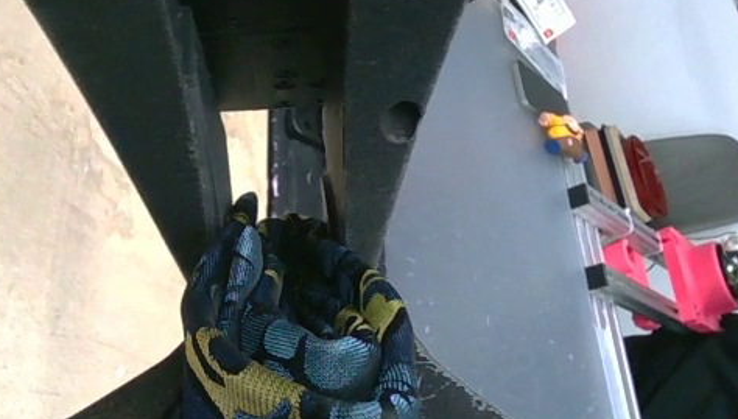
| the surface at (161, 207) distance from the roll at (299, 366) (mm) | 51 |
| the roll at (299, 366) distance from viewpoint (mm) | 100 |
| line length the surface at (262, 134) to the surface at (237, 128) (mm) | 23 |
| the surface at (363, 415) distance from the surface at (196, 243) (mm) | 66 |
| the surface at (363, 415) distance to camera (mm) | 87 |
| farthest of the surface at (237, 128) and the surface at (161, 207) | surface at (237, 128) |
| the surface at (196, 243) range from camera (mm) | 140 |
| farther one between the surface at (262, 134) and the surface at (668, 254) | surface at (668, 254) |
